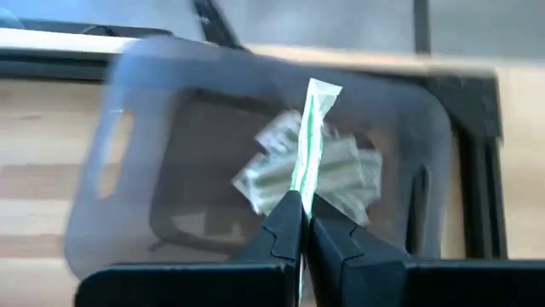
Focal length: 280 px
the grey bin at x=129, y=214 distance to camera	220 mm
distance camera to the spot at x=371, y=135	247 mm
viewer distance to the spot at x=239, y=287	37 mm
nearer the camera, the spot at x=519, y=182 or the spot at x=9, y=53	the spot at x=9, y=53
